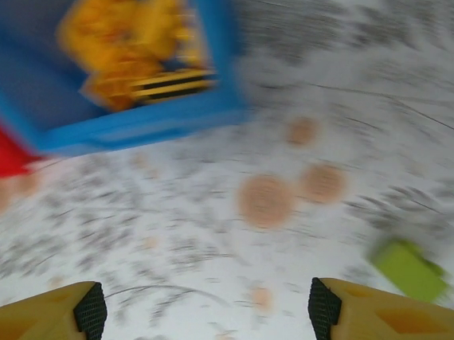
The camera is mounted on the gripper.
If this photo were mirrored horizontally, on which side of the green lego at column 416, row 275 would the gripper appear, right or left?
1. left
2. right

2

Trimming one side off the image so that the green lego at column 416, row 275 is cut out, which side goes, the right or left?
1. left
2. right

2

